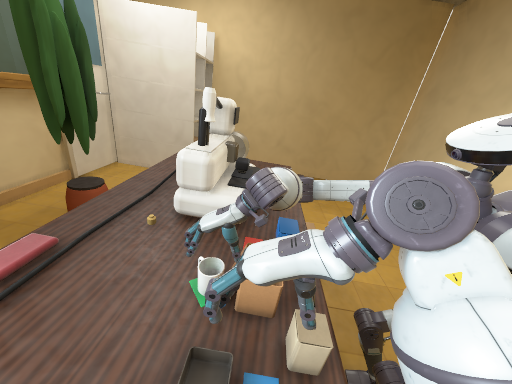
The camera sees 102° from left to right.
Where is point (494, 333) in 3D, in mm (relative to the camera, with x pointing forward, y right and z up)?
(140, 161, -95)

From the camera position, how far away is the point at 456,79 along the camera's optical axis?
9.424 feet

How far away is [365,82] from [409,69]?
2.251ft

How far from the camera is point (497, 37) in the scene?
7.928ft

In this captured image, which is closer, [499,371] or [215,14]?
[499,371]

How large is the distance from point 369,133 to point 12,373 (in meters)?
4.55

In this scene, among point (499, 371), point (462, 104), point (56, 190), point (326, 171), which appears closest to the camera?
point (499, 371)

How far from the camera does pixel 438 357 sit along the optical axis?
155 millimetres

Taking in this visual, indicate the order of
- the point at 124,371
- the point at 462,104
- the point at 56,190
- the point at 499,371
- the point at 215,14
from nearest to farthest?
the point at 499,371 → the point at 124,371 → the point at 56,190 → the point at 462,104 → the point at 215,14

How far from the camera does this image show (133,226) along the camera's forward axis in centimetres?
88.4

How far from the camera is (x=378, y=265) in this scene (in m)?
2.05

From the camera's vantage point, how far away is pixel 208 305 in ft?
0.97

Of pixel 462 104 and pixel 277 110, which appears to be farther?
pixel 277 110

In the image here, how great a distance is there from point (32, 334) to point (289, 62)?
408.1 centimetres

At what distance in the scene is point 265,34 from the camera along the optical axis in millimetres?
3380

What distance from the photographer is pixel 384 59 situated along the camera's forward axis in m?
3.39

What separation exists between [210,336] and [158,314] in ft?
0.51

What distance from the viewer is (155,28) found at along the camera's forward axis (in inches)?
104.29

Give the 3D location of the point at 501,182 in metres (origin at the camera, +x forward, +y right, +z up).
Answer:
(2.129, 2.511, 0.097)

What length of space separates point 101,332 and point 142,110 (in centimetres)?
326.1

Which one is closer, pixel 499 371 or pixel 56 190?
pixel 499 371

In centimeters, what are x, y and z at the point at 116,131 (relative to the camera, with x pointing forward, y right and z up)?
(322.7, -216.3, 93.8)

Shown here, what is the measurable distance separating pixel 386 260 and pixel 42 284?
253.3cm
